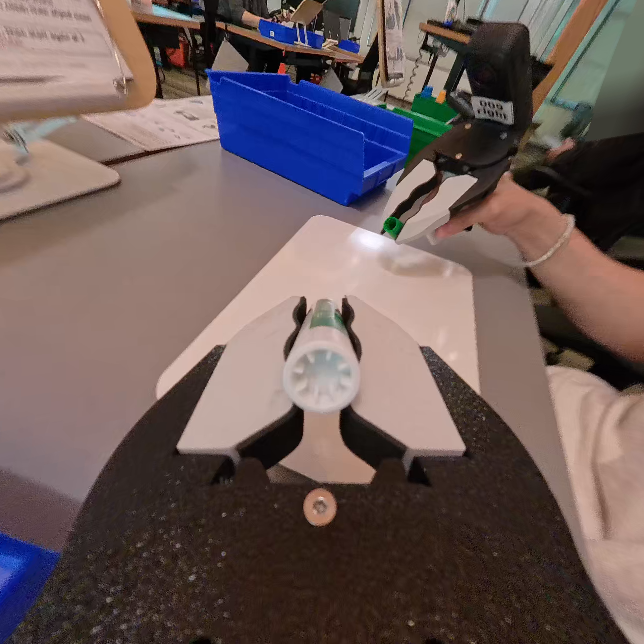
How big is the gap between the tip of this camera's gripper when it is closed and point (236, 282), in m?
0.151

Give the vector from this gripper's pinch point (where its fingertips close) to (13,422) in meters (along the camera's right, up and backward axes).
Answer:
(-0.177, -0.069, -0.012)

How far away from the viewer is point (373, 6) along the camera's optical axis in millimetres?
4809

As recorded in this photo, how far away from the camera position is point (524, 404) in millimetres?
234

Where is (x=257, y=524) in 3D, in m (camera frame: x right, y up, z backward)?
(-0.011, -0.035, -0.047)

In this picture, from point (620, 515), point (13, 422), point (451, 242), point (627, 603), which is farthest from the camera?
point (451, 242)

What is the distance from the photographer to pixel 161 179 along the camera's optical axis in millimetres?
374

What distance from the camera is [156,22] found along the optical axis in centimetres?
143.1

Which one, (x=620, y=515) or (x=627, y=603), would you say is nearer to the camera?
(x=627, y=603)

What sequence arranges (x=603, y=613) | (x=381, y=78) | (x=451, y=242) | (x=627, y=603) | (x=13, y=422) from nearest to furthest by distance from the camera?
(x=603, y=613), (x=13, y=422), (x=627, y=603), (x=451, y=242), (x=381, y=78)

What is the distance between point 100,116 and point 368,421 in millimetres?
685

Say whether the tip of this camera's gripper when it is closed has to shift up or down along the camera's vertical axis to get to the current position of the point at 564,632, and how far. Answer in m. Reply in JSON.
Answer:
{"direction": "down", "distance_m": 0.053}

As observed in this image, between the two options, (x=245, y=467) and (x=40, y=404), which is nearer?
(x=245, y=467)

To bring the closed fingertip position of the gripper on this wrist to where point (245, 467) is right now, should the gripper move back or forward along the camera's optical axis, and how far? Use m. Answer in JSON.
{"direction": "back", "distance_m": 0.085}

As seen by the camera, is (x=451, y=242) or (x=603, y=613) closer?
(x=603, y=613)

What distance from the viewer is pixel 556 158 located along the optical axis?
36.84 inches

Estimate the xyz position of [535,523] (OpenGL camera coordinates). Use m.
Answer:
(0.040, -0.038, -0.050)

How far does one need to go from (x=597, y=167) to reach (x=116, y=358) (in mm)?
1252

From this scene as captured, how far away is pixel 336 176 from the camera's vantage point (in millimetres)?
404

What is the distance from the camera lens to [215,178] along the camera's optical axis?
406 millimetres

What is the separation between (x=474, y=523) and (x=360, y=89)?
491.9 centimetres

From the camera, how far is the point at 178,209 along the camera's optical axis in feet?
1.089

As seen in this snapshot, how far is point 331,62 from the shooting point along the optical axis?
3.488 m

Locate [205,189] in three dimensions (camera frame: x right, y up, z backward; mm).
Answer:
(-163, 186, -379)

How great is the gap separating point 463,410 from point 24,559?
0.479 ft

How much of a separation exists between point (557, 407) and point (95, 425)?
1.450 ft

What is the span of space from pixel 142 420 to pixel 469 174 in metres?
0.328
